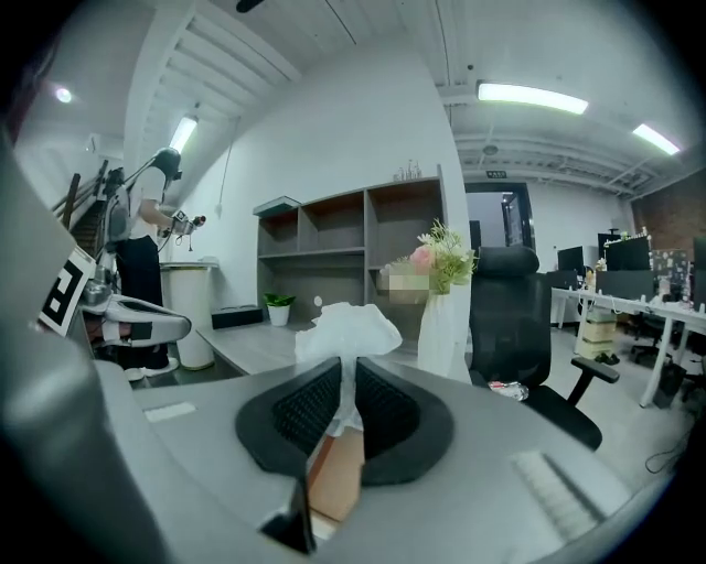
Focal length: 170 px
farther from camera (the crumpled white paper wad near (348, 329) vs the spot at (366, 277)): The spot at (366, 277)
measured depth of the spot at (345, 386): 4.1 in
the spot at (484, 232) camera distance: 102.3 in
shallower of the spot at (470, 175) and the spot at (223, 336): The spot at (223, 336)
further back: the spot at (252, 302) or the spot at (226, 209): The spot at (226, 209)
estimated 3D distance, the crumpled white paper wad near (348, 329) to the spot at (470, 175): 127.7 in
true distance the spot at (223, 336) to the spot at (252, 302): 21.3 in
